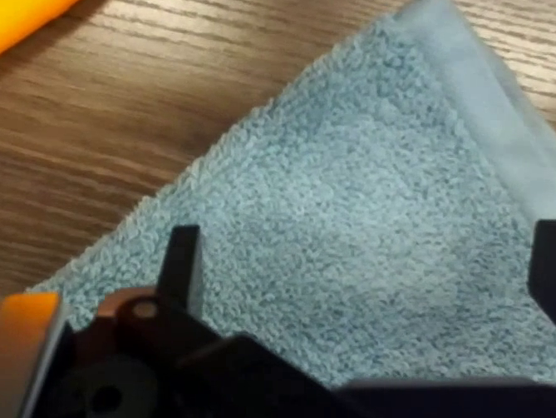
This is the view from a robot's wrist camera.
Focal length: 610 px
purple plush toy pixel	no purple plush toy visible
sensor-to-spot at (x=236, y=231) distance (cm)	18.7
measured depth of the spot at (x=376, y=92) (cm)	17.8
